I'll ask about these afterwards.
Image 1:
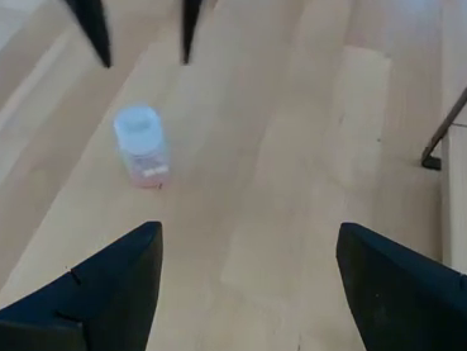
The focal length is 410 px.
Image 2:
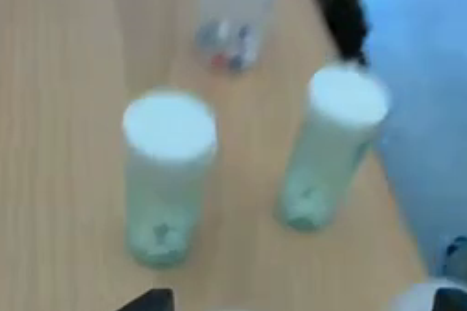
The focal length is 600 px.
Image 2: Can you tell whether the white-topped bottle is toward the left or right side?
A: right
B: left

A: right

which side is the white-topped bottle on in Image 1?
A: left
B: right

A: left

